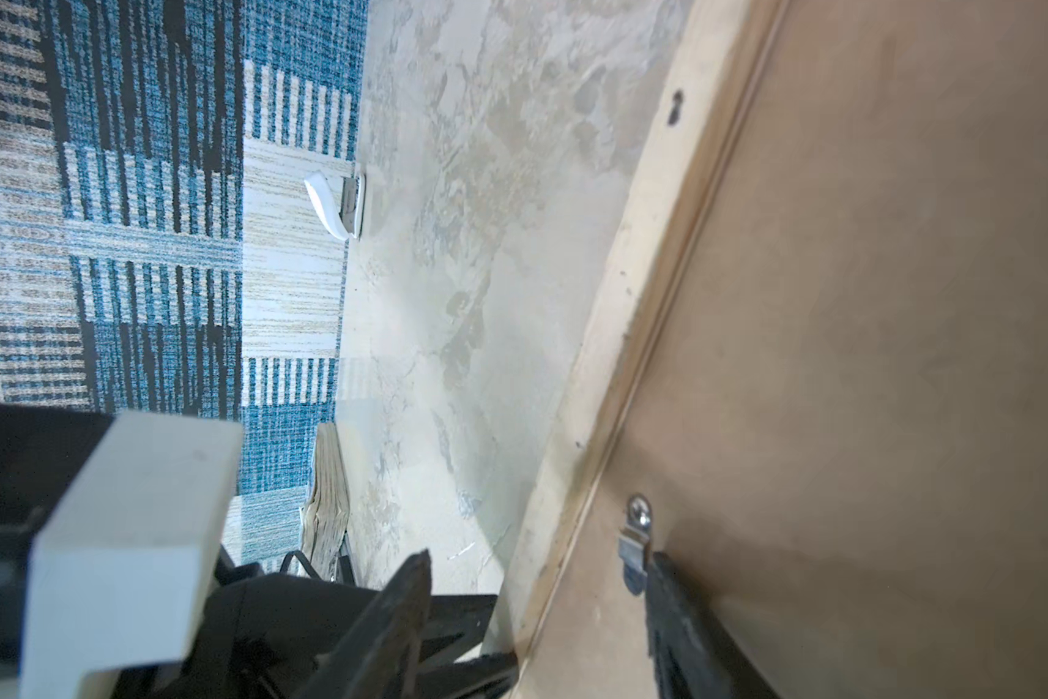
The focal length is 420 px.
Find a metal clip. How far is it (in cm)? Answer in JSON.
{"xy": [635, 537], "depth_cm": 10.9}
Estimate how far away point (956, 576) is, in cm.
6.1
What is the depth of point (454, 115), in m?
0.23
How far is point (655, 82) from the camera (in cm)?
11.4
